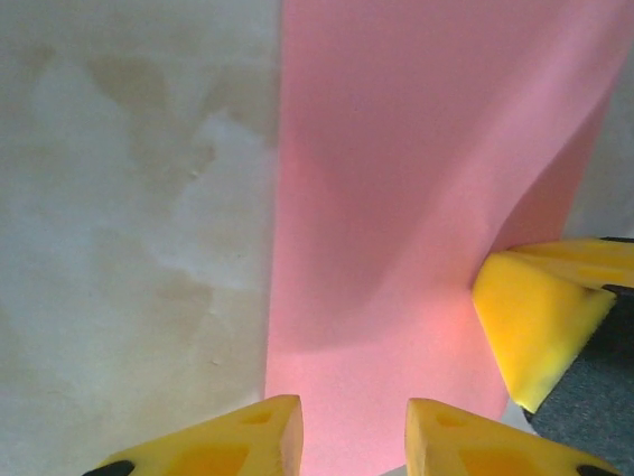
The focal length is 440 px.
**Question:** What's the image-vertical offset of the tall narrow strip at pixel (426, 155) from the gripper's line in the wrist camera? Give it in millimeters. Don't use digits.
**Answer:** Up forty-nine millimetres.

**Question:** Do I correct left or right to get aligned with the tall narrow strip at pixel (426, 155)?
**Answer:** Right.

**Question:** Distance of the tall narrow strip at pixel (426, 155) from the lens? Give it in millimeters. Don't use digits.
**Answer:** Ninety-nine millimetres.

